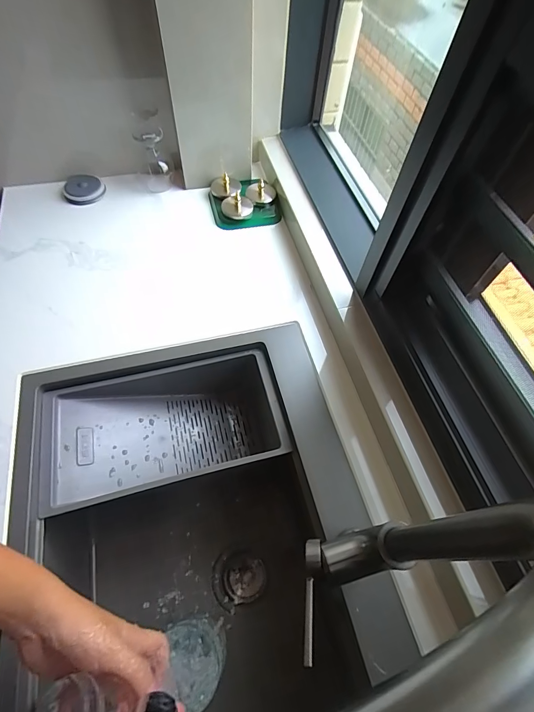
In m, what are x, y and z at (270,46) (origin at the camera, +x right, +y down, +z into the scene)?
(0.006, -0.632, 0.712)

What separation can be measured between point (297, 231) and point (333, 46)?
0.40m

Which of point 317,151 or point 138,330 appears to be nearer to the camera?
point 138,330

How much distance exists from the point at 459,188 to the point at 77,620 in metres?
0.58

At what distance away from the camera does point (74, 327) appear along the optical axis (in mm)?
702

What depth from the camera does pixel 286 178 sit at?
1.02 meters

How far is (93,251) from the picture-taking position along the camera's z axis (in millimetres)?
704

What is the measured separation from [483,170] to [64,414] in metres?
0.67

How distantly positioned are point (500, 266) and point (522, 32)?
24.6 centimetres

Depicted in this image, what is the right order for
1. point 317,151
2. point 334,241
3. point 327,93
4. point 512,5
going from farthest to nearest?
point 334,241
point 317,151
point 327,93
point 512,5

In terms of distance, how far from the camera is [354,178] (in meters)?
1.08

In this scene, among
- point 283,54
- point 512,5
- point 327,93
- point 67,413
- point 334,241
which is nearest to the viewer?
point 512,5

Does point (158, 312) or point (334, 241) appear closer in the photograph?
point (158, 312)

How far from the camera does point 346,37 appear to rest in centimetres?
75.2

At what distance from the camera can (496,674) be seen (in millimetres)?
69

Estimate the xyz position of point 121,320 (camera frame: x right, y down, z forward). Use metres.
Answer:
(-0.309, -0.075, 0.739)

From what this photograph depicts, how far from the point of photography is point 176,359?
61.0 cm

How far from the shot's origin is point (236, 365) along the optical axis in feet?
2.16

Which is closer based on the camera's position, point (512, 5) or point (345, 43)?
point (512, 5)

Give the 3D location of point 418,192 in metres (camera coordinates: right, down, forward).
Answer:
(0.184, -0.200, 0.425)

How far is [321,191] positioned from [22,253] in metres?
0.84

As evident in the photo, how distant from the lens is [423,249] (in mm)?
487

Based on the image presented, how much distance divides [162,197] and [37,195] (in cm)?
28.0
